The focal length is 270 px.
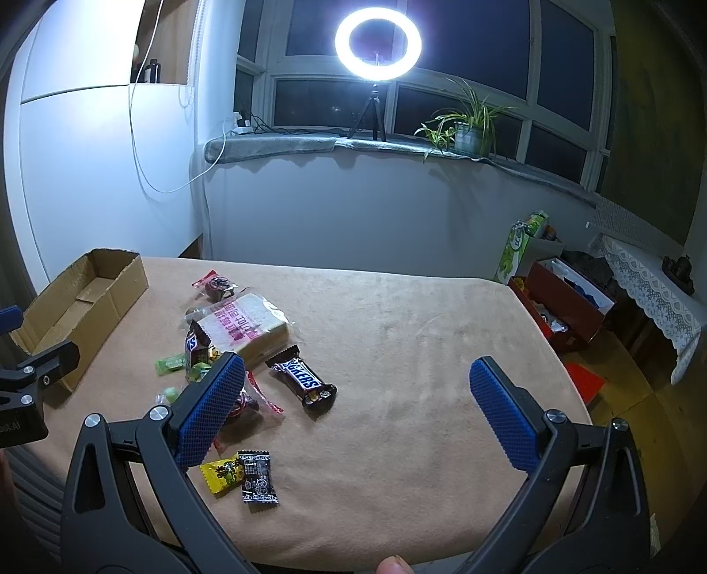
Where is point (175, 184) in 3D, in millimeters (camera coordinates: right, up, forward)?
(-526, 278, 637)

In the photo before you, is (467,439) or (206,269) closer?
(467,439)

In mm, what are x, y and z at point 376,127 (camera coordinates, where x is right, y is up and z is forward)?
(68, 476, 759)

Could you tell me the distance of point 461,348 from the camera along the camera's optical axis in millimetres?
333

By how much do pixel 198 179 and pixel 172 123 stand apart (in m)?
0.227

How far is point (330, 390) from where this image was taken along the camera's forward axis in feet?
0.857

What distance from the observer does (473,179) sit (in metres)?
0.776

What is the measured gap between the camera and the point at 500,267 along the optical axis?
3.080ft

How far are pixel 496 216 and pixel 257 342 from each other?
0.872 m

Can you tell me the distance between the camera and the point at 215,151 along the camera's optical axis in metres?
0.702

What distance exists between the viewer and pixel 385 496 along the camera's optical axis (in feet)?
0.571

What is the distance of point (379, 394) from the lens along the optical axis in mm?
269

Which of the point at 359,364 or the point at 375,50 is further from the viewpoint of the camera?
the point at 375,50

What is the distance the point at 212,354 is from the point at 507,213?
95.4cm

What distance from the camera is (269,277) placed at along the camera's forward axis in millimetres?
436

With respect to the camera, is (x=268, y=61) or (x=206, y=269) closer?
(x=206, y=269)

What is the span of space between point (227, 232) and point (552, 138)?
6.493 feet

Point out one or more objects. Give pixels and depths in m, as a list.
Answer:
- red box [561, 309]: 0.636 m
- green carton [517, 251]: 0.831 m
- yellow candy [222, 475]: 0.164 m
- black candy [259, 481]: 0.169 m
